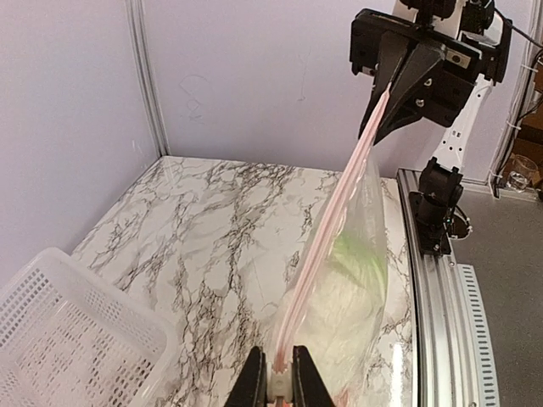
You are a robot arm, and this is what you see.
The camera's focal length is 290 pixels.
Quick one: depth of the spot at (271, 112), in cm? 72.7 cm
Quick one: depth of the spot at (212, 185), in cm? 71.2 cm
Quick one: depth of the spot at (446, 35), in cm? 15.9 cm
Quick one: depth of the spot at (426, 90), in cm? 18.2 cm
